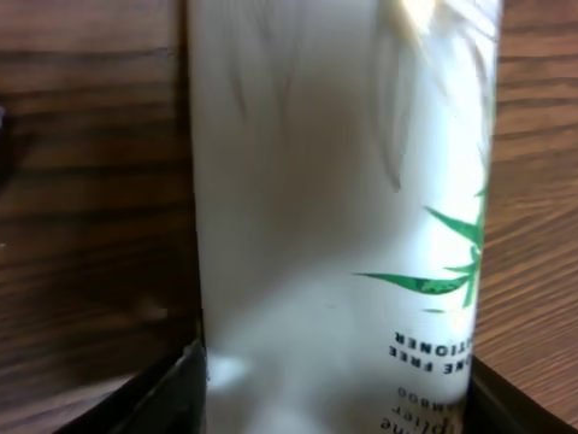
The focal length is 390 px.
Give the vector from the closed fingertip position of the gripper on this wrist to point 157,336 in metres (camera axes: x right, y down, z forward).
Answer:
(-0.040, -0.004, 0.006)

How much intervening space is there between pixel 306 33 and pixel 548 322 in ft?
0.476

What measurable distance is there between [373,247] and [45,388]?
8.5cm

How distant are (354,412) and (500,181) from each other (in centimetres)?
8.7

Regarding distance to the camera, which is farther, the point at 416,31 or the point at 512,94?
the point at 512,94

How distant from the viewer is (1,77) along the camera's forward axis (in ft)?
0.260

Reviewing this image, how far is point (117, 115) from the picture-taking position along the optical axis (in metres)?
0.086

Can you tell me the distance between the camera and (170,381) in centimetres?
7.5

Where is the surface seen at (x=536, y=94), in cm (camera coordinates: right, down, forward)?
(7.9, -3.9, 11.8)

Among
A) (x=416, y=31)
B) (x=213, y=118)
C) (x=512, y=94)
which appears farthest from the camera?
(x=512, y=94)

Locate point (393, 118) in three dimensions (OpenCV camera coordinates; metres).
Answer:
(0.017, -0.016, 0.063)

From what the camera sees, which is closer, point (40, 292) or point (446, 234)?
point (446, 234)

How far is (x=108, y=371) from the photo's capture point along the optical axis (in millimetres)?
100

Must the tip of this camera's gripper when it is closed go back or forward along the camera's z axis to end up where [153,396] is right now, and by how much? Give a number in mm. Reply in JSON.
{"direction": "back", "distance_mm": 26}

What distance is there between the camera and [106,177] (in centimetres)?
8.9

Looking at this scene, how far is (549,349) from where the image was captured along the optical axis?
14.9 centimetres

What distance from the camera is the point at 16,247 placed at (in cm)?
8.7

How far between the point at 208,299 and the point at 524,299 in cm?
11.5

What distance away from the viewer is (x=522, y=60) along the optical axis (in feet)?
0.371

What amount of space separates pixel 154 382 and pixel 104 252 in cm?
3.5

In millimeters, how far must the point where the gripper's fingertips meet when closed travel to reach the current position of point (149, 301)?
43

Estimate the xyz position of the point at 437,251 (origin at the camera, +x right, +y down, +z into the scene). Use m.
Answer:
(0.025, 0.006, 0.064)

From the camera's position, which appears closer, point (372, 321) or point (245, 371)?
point (372, 321)

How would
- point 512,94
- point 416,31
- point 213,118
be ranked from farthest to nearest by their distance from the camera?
point 512,94 → point 213,118 → point 416,31

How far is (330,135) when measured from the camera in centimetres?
7.0

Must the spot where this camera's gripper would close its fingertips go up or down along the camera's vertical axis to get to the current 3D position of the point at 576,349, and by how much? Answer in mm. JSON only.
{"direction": "down", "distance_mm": 21}

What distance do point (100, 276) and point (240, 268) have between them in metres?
0.034
